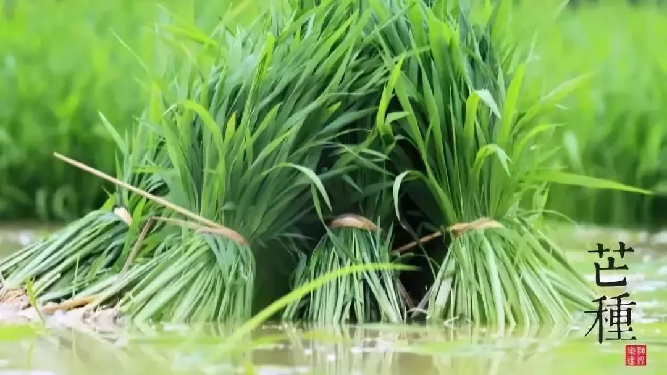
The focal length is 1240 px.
Q1. Give the depth of the surface at (200, 216) relative to the camera. Answer in feet. Roughly is fine. Return JSON.
A1. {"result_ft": 4}

Q2. If I'm looking through this camera, how far away is the bundle of green seedlings seen at (350, 252) in feet? Roughly is fine. Return JSON.
A2. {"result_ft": 4}

Q3. What distance is the surface at (40, 272) from the camera at in feet? Roughly is fine. Return JSON.
A3. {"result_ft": 4}

